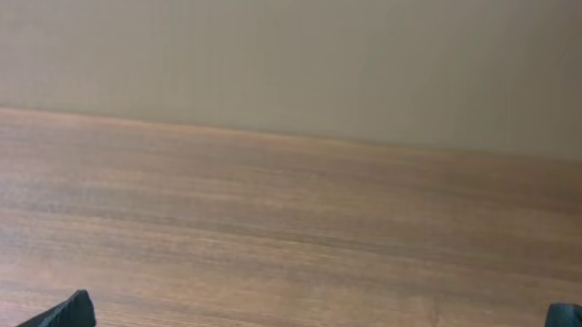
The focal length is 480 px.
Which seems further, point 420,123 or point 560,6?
point 420,123

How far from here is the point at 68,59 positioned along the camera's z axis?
651mm

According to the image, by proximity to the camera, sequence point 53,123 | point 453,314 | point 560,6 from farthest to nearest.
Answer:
point 53,123 → point 560,6 → point 453,314

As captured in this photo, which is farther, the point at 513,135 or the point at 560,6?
the point at 513,135

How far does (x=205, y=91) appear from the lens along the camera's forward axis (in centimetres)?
64.0

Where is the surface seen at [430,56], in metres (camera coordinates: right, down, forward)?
(0.172, -0.132, 0.572)

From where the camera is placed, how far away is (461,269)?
402 millimetres

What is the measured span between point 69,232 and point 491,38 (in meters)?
0.498

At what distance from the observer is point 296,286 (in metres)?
0.380

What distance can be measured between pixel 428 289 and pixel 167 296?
204 millimetres

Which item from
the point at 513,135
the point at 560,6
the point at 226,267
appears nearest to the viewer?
the point at 226,267

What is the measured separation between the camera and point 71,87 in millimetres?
670

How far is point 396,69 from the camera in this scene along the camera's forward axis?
0.587 meters

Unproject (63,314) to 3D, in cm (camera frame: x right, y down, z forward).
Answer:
(-4.0, 2.7, 8.8)

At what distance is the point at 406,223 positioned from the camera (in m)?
0.462

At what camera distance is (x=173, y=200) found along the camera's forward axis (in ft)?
1.606

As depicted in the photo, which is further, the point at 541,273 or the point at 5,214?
the point at 5,214

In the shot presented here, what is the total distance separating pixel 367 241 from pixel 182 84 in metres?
0.345

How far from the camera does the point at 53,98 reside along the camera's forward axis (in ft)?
2.235

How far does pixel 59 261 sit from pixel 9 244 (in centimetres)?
5.6

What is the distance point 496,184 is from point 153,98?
17.94 inches

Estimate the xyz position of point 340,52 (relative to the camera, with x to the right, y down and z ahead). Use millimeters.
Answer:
(63, -139, 587)

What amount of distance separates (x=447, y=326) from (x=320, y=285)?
4.00 inches
